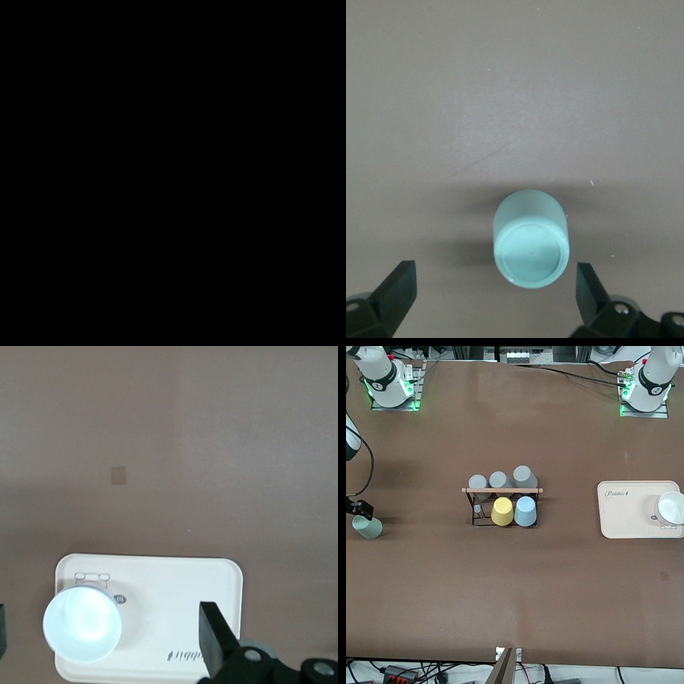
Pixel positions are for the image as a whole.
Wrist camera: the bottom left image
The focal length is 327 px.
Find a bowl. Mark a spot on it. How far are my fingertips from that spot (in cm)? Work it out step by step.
Where the fingertips would meet: pixel (103, 609), depth ≈ 16.4 cm
Bowl: pixel (82, 623), depth ≈ 53.4 cm
Ahead = object depth - fingertip depth = 53.4 - 16.4 = 37.0 cm
Right of the fingertips ≈ -5.8 cm
Down from the fingertips ≈ 16.5 cm
Straight-line distance = √(ahead² + right² + down²) = √(37.0² + (-5.8)² + 16.5²) = 40.9 cm
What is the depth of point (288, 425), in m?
0.516
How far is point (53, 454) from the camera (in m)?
0.533
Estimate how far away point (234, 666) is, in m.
0.100
